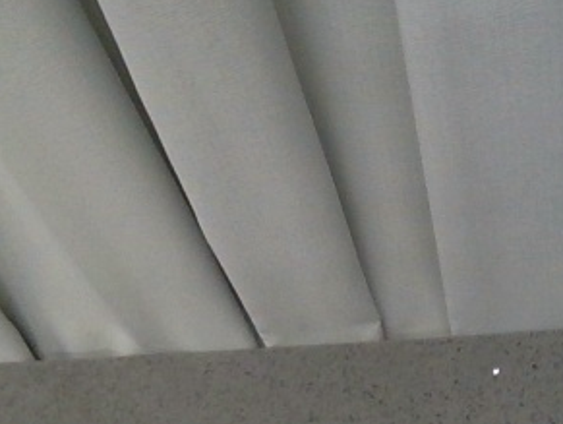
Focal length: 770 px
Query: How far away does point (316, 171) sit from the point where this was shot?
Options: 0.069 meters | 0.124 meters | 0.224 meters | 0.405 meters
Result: 0.405 meters
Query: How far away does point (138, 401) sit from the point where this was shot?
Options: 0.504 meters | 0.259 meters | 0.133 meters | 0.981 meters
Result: 0.504 meters
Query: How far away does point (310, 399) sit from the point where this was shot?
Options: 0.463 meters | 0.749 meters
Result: 0.463 meters
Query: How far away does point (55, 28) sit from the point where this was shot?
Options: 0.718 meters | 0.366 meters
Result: 0.366 meters
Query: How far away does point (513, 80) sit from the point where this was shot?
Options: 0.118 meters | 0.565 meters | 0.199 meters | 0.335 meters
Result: 0.335 meters
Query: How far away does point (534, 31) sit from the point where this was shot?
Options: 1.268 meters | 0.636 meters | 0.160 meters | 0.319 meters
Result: 0.319 meters
